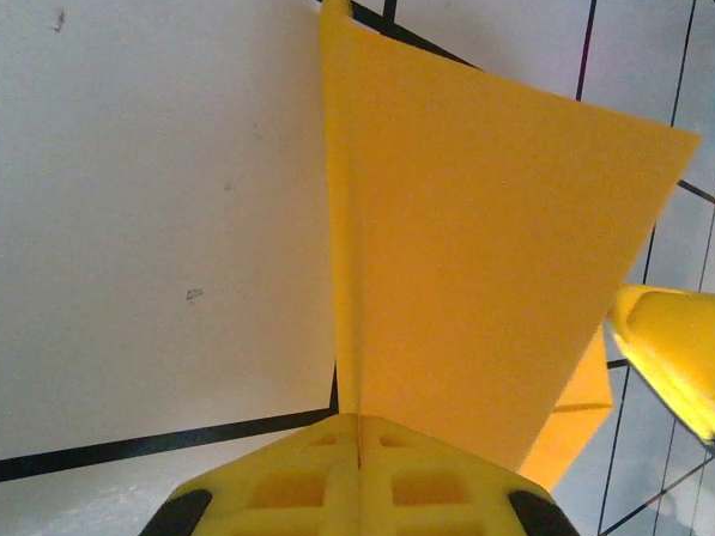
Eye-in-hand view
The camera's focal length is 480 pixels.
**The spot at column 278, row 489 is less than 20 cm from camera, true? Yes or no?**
Yes

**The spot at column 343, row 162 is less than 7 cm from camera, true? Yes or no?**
No

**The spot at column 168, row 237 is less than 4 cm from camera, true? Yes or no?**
No

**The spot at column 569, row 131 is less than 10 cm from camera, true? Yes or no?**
No

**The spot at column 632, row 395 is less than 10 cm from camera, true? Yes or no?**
No

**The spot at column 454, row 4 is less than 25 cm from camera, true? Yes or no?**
Yes

